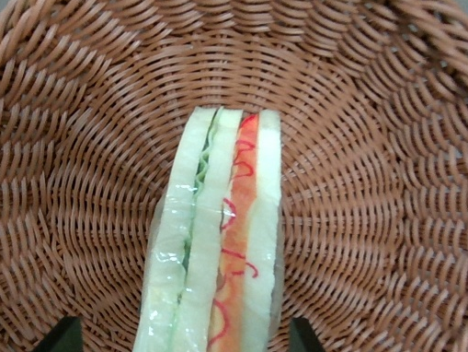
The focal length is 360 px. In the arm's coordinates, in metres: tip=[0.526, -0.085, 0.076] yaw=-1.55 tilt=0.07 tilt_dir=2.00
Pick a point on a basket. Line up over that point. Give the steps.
Basket: at (57, 168)
Spot straight below the gripper: (188, 323)
Offset right in the picture ≈ -0.088 m
Offset up in the picture ≈ 0.066 m
Picture right, in the arm's axes = (cos(yaw), sin(yaw)) = (cos(-1.55), sin(-1.55)) = (0.021, -1.000)
Picture up, in the arm's axes = (-sin(yaw), cos(yaw)) = (1.000, 0.021)
Move = offset right × picture right + offset up × picture up = -0.088 × (0.021, -1.000) + 0.066 × (1.000, 0.021) = (0.064, 0.089) m
Target = tip + move = (0.526, -0.085) + (0.064, 0.089) = (0.590, 0.004) m
Distance to move = √(0.064² + 0.089²) = 0.110 m
Lined up before moving (within 0.02 m)? 0.110 ≥ 0.02, so no
